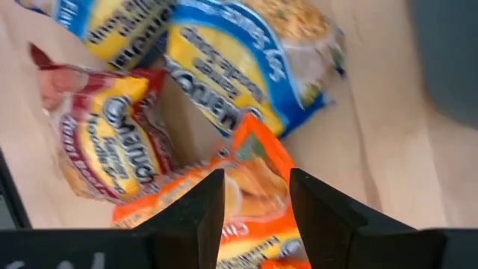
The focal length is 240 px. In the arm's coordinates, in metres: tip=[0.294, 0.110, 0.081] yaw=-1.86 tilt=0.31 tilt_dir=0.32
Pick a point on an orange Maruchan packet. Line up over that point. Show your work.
Orange Maruchan packet: pixel (246, 198)
Going straight down, the gripper lands at: (265, 161)
Gap right in the image ≈ -0.011 m
Gap up in the image ≈ -0.022 m
Image right, in the arm's axes = (cos(yaw), sin(yaw)) = (cos(-1.86), sin(-1.86)) = (-0.285, -0.958)
Image up, in the arm's axes = (-sin(yaw), cos(yaw)) = (0.958, -0.285)
Move = gap right × image right + gap up × image up = -0.011 × (-0.285, -0.958) + (-0.022) × (0.958, -0.285) = (-0.018, 0.017) m
New position = tip + move = (0.294, 0.110) + (-0.018, 0.017) = (0.276, 0.127) m
Distance to move = √((-0.018)² + 0.017²) = 0.025 m
Lined up before moving (within 0.02 m)? 0.025 ≥ 0.02, so no
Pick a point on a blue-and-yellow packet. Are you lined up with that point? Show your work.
Blue-and-yellow packet: pixel (246, 78)
Going straight down, the gripper lands at: (265, 161)
Gap right in the image ≈ -0.012 m
Gap up in the image ≈ 0.048 m
Image right, in the arm's axes = (cos(yaw), sin(yaw)) = (cos(-1.86), sin(-1.86)) = (-0.285, -0.958)
Image up, in the arm's axes = (-sin(yaw), cos(yaw)) = (0.958, -0.285)
Move = gap right × image right + gap up × image up = -0.012 × (-0.285, -0.958) + 0.048 × (0.958, -0.285) = (0.049, -0.002) m
New position = tip + move = (0.294, 0.110) + (0.049, -0.002) = (0.343, 0.108) m
Distance to move = √(0.049² + (-0.002)²) = 0.049 m
Lined up (within 0.02 m)? 0.049 ≥ 0.02, so no
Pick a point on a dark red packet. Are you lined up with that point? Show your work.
Dark red packet: pixel (104, 131)
Going straight down, the gripper lands at: (265, 161)
Gap right in the image ≈ -0.102 m
Gap up in the image ≈ 0.016 m
Image right, in the arm's axes = (cos(yaw), sin(yaw)) = (cos(-1.86), sin(-1.86)) = (-0.285, -0.958)
Image up, in the arm's axes = (-sin(yaw), cos(yaw)) = (0.958, -0.285)
Move = gap right × image right + gap up × image up = -0.102 × (-0.285, -0.958) + 0.016 × (0.958, -0.285) = (0.044, 0.093) m
New position = tip + move = (0.294, 0.110) + (0.044, 0.093) = (0.338, 0.203) m
Distance to move = √(0.044² + 0.093²) = 0.103 m
Lined up (within 0.02 m)? 0.103 ≥ 0.02, so no
